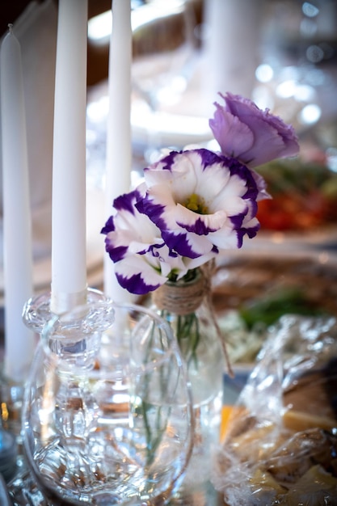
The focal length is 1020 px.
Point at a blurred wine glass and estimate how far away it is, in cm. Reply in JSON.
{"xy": [107, 409], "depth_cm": 65.2}
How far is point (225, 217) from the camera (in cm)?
58.1
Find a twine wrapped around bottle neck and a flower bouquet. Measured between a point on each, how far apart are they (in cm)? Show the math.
Twine wrapped around bottle neck: pixel (191, 300), depth ≈ 65.3 cm
Flower bouquet: pixel (195, 235), depth ≈ 58.2 cm
Offset in the image plane ≈ 4.0 cm
Depth offset = 65.3 - 58.2 = 7.1 cm
Total distance = √(offset in the image plane² + depth offset²) = √(4.0² + 7.1²) = 8.1 cm
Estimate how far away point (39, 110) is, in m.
0.751
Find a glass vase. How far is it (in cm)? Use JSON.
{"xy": [200, 371], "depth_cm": 69.1}
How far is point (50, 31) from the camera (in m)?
0.795
